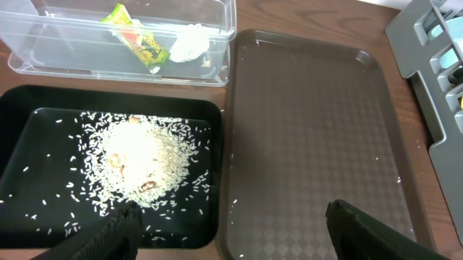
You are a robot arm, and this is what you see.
Question: Suppose you drive the end effector forward by 20 inches. Would you still come up short of the brown serving tray located at 314,152? Return a boolean.
Answer: False

Question: Is the brown serving tray located at 314,152 positioned to the left or right of the gripper in this frame?
Answer: Right, that's it.

Question: how much further forward from fingertips to the black tray located at 32,136
Answer: That'd be 7.8 inches.

